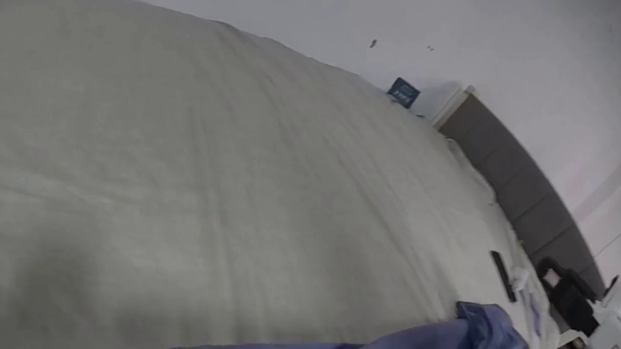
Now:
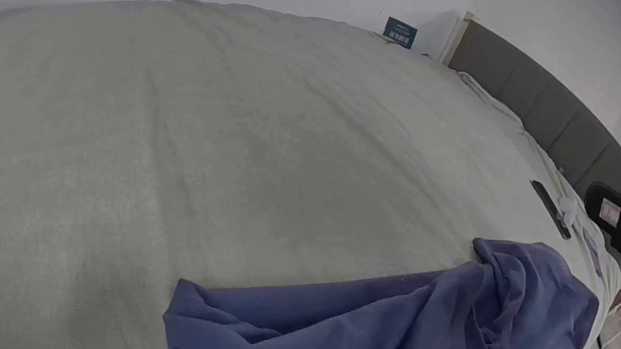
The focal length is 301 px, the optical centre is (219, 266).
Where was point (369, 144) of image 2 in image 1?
[379, 224]
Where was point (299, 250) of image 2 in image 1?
[340, 305]
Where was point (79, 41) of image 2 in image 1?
[154, 64]
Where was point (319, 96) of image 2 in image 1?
[348, 174]
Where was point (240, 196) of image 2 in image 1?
[308, 263]
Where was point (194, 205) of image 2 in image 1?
[284, 267]
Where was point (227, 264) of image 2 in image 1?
[305, 312]
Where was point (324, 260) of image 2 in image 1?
[353, 313]
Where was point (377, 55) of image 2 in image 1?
[385, 122]
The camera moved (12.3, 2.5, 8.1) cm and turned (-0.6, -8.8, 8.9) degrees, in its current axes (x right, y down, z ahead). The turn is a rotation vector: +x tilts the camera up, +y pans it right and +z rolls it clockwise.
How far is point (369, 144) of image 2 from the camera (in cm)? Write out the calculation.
Match in image 1: (379, 224)
Lens distortion: too large to triangulate
Estimated depth: about 28.7 cm
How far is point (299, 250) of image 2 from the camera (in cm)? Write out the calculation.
Match in image 1: (340, 305)
Lens distortion: too large to triangulate
Estimated depth: about 19.2 cm
